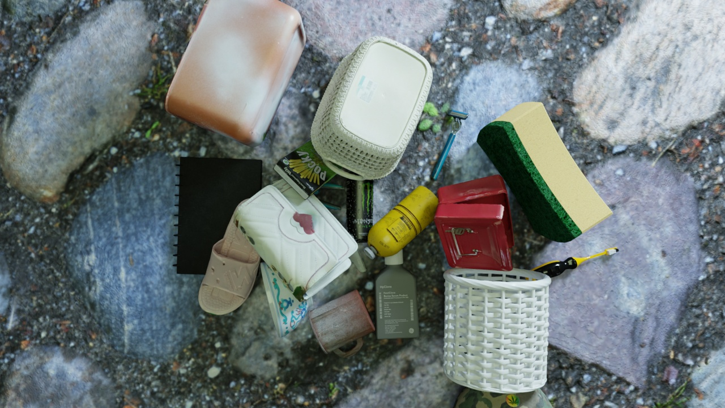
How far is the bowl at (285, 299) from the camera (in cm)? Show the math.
Opposite edges: (262, 262), (284, 336)
True span ≈ 14.6 cm
Span in the image = √((284 - 262)² + (336 - 262)²) = 77 px
Focal length ≈ 520 px
Depth = focal length × true span / span in the image = 520 × 14.6 / 77 = 98.6 cm
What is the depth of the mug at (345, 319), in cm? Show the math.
Opposite edges: (316, 339), (369, 315)
True span ≈ 11.2 cm
Span in the image = √((369 - 316)² + (339 - 315)²) = 58 px
Depth = focal length × true span / span in the image = 520 × 11.2 / 58 = 100.4 cm
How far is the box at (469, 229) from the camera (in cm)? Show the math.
Opposite edges: (478, 178), (477, 269)
True span ≈ 16.7 cm
Span in the image = √((478 - 477)² + (269 - 178)²) = 91 px
Depth = focal length × true span / span in the image = 520 × 16.7 / 91 = 95.4 cm
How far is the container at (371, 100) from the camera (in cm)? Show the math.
Opposite edges: (404, 44), (340, 175)
True span ≈ 26.4 cm
Span in the image = √((404 - 340)² + (175 - 44)²) = 146 px
Depth = focal length × true span / span in the image = 520 × 26.4 / 146 = 94.0 cm
